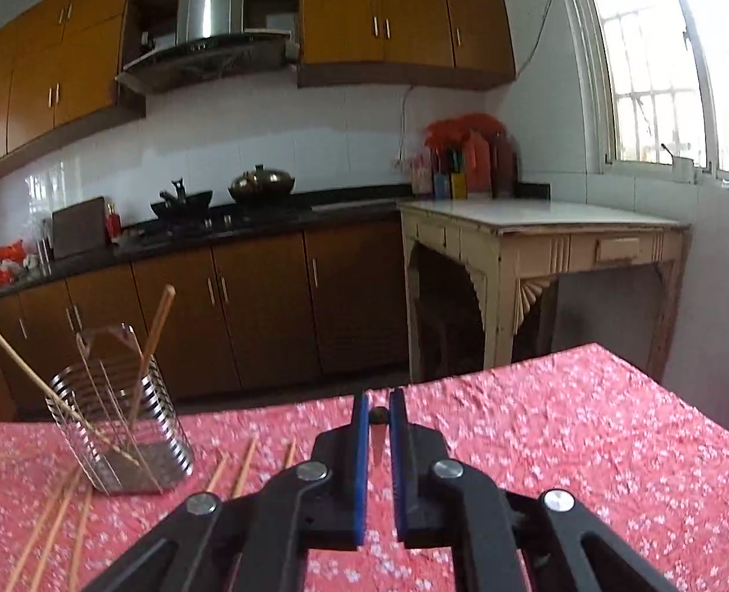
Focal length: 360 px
At what distance from the camera does the surface at 548,299 appear? (Unit: metres) Answer in a sentence.
It's about 1.61 meters away.
At what distance from the camera does the surface at 276,484 appear? (Unit: metres) Answer in a sentence.
It's about 0.07 meters away.
At what distance from the camera does the surface at 653,371 appear? (Unit: metres) Answer in a sentence.
It's about 0.94 meters away.
